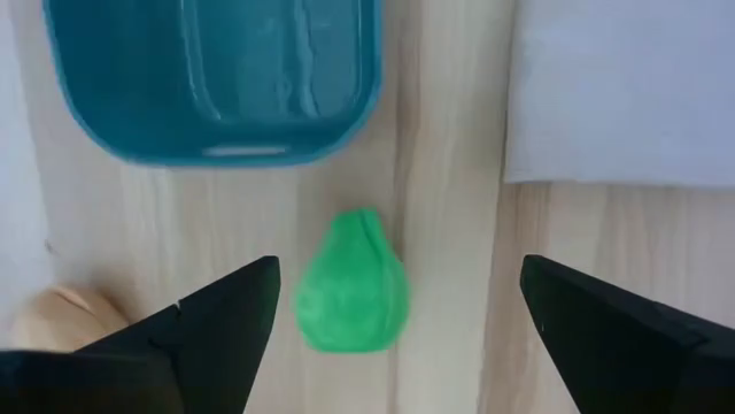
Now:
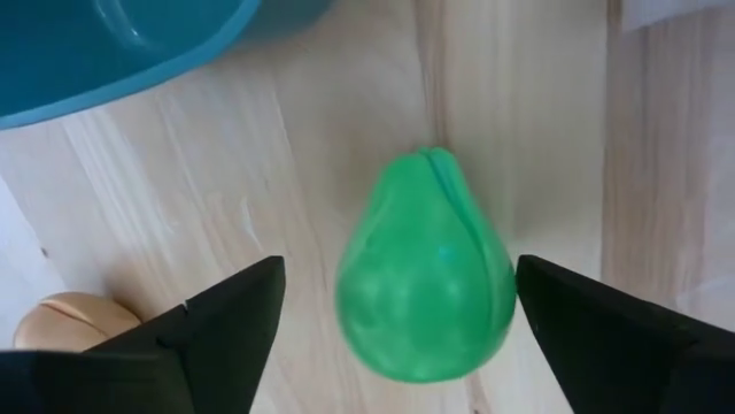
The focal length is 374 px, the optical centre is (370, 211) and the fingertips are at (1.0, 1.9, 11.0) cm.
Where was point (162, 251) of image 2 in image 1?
[165, 258]
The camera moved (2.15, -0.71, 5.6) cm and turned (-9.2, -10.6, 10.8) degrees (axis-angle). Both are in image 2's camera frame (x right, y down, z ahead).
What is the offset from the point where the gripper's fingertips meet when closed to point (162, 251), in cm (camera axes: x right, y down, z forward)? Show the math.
Match in image 1: (165, 258)
Lens distortion: small
Without the rotation = (165, 258) rotated by (9.2, 10.6, -10.8) degrees = (255, 225)
Shift in x = 255 - 162 = 93 px
Pixels from centre = 255 - 370 = -115 px
Depth = (focal length * move right - pixels from centre * move ahead) / shift = (374 * 2.15 - (-115) * 5.6) / 93 = (804.1 - (-644)) / 93 = 1448.1 / 93 = 15.6 cm
Right of the camera = (x - centre x) * depth / focal length = (162 - 370) * 15.6 / 374 = -8.7 cm
Down from the camera = (y - centre y) * depth / focal length = (251 - 211) * 15.6 / 374 = 1.7 cm
Offset = (right, down, depth) - fingertips = (-8.7, 1.7, 15.6) - (1.0, 1.9, 11.0) = (-9.7, -0.2, 4.6) cm
Between the fingers? no
